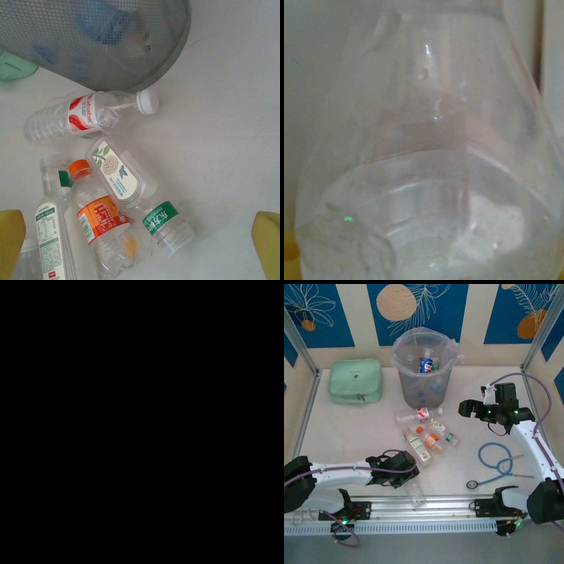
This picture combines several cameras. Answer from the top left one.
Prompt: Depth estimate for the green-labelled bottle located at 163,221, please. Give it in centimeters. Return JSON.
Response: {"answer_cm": 24.1}

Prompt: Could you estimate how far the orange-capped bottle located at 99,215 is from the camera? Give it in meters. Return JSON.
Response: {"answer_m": 0.272}

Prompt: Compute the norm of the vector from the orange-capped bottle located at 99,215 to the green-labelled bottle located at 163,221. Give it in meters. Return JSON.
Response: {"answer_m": 0.080}

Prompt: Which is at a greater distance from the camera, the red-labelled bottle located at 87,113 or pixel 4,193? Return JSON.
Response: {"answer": "pixel 4,193"}

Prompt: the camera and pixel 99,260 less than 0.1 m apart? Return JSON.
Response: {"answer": false}

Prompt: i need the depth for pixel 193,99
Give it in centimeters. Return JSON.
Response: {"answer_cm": 29.9}

